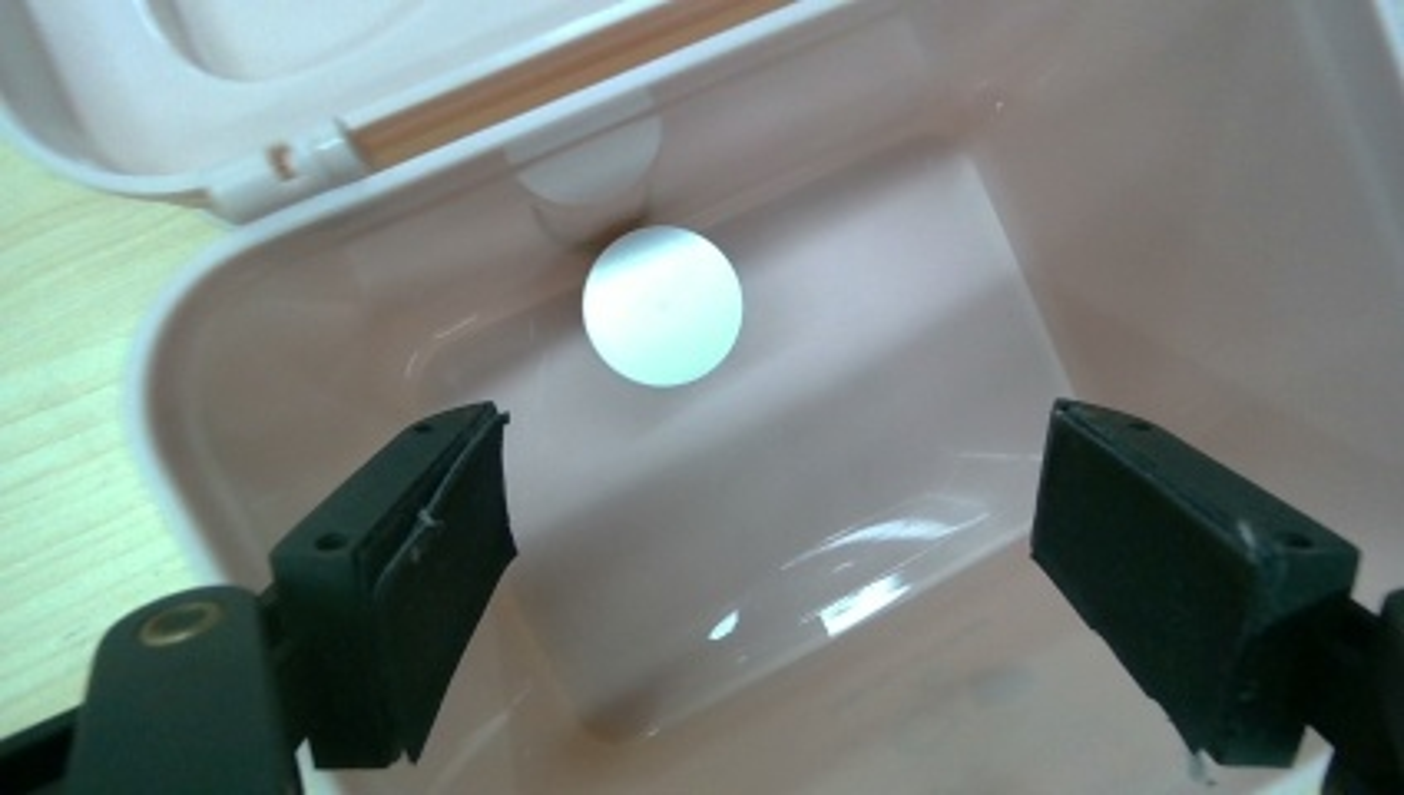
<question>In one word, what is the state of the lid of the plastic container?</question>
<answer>Open</answer>
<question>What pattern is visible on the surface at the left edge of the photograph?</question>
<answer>Light wood grain</answer>
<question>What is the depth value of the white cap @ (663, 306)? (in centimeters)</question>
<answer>17.8 centimeters</answer>
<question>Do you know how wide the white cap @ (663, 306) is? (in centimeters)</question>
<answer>3.9 centimeters</answer>
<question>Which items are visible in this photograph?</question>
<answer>The photograph shows a pale pinkish plastic container with a hinged lid, a round white object, a light tabletop and two black gripper jaws.</answer>
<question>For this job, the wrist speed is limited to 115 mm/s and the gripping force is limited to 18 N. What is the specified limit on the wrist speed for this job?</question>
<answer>The wrist speed is limited to 115 mm/s.</answer>
